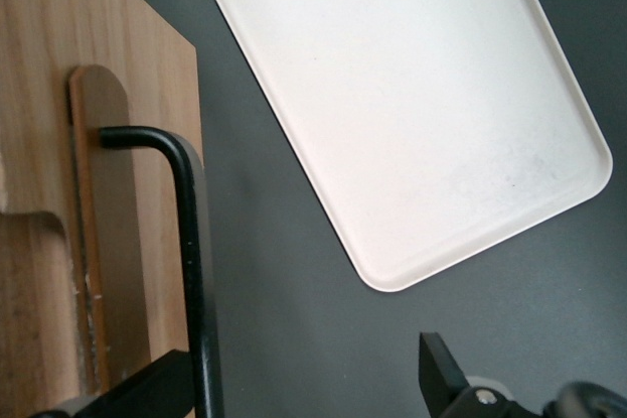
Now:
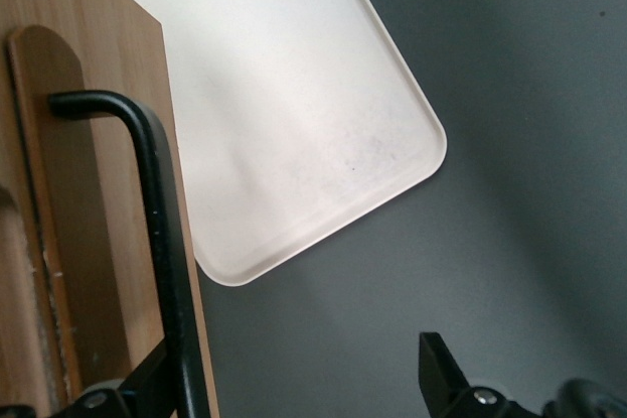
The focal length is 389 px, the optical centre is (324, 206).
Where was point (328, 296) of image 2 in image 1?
[476, 308]
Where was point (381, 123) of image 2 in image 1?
[546, 142]
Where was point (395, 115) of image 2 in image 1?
[559, 135]
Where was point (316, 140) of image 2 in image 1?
[480, 155]
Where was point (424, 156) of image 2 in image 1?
[584, 177]
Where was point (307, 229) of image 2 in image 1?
[463, 240]
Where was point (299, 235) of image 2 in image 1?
[454, 246]
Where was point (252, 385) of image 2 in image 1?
[390, 391]
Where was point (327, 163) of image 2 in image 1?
[489, 178]
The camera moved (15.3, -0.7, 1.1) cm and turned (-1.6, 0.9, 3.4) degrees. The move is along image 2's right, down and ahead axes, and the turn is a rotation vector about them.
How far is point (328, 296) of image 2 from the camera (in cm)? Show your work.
Same point in image 1: (476, 308)
Lens distortion: small
Corrected for the turn = (476, 308) rotated by (1.6, -0.9, -3.4) degrees = (473, 287)
Disparity in x = 473 − 328 = 145 px
Pixels from centre = 473 − 324 = 149 px
Depth = (focal length × move right − pixels from centre × move ahead) ÷ disparity = (389 × 15.3 − 149 × 1.1) ÷ 145 = (5951.7 − 163.9) ÷ 145 = 5787.8 ÷ 145 = 39.9 cm
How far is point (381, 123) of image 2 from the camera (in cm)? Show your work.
Same point in image 1: (546, 142)
Lens distortion: small
Corrected for the turn = (546, 142) rotated by (1.6, -0.9, -3.4) degrees = (535, 119)
Disparity in x = 535 − 381 = 154 px
Pixels from centre = 535 − 324 = 211 px
Depth = (focal length × move right − pixels from centre × move ahead) ÷ disparity = (389 × 15.3 − 211 × 1.1) ÷ 154 = (5951.7 − 232.1) ÷ 154 = 5719.6 ÷ 154 = 37.1 cm
